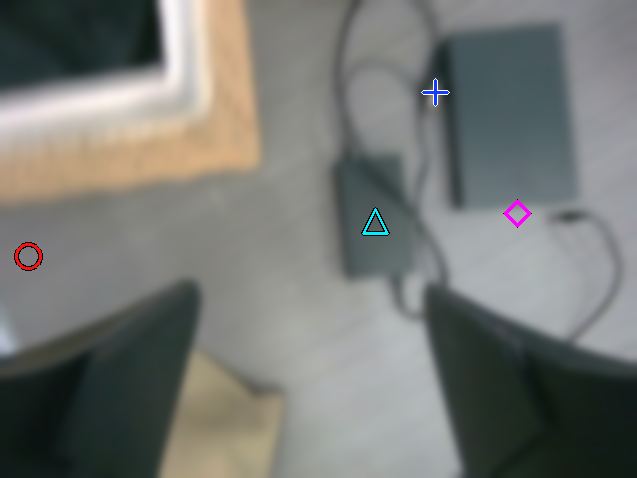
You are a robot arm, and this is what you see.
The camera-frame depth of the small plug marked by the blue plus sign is 352 millimeters.
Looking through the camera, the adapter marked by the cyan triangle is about 330 millimeters away.
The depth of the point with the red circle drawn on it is 381 millimeters.
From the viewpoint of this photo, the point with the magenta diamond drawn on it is 358 millimeters away.
